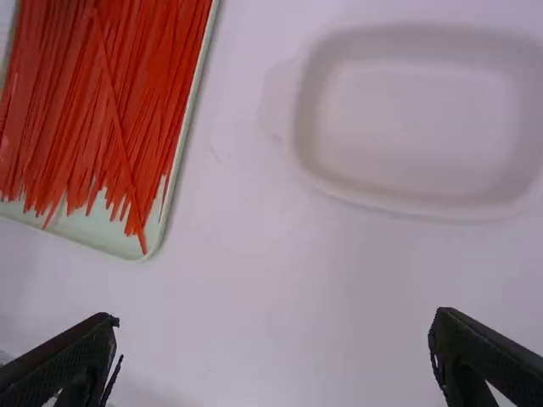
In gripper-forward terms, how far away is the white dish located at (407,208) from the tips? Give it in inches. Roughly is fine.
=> About 6in along the axis.
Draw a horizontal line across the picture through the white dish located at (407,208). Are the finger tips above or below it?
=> The finger tips appear below the white dish located at (407,208) in the picture.
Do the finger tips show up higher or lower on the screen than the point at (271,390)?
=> In the photo, the finger tips appear higher than the point at (271,390).
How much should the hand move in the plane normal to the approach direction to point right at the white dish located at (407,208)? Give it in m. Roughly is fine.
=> Move 0.10m right and 0.04m down.
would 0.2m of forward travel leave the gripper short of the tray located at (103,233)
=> yes
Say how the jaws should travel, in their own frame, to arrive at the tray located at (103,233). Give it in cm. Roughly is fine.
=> It's 19cm left, 11cm down and 24cm forward in the gripper's frame.
